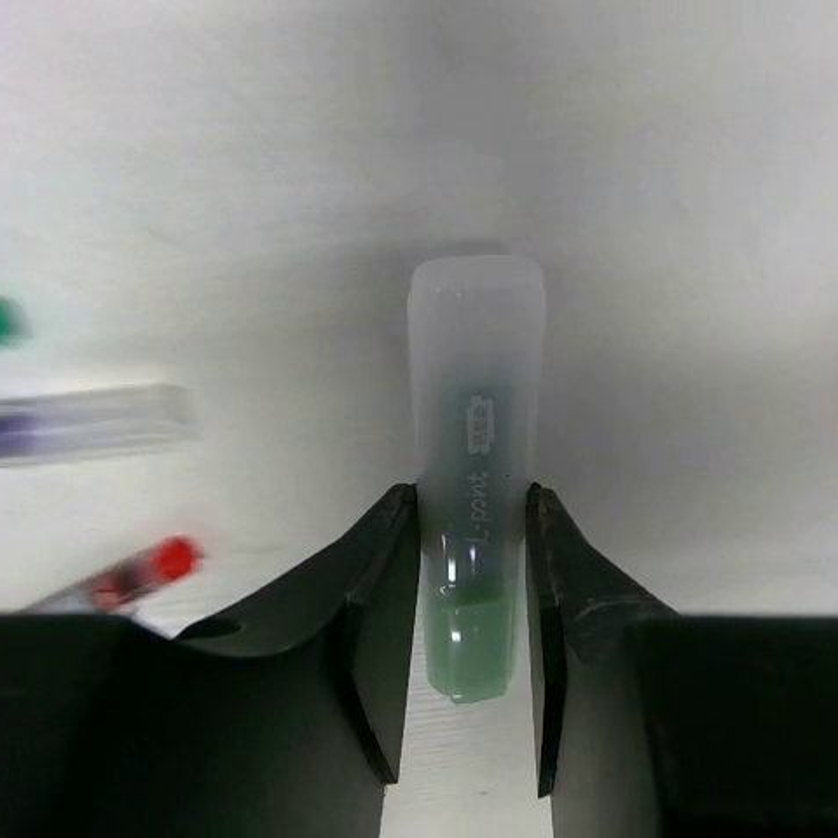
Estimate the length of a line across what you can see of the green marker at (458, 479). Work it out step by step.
True size: about 2.4 cm
Opposite edges: (418, 479), (529, 479)
Size in pixels = 529 - 418 = 111 px
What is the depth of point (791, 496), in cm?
17.7
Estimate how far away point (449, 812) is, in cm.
25.8
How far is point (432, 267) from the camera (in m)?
0.129
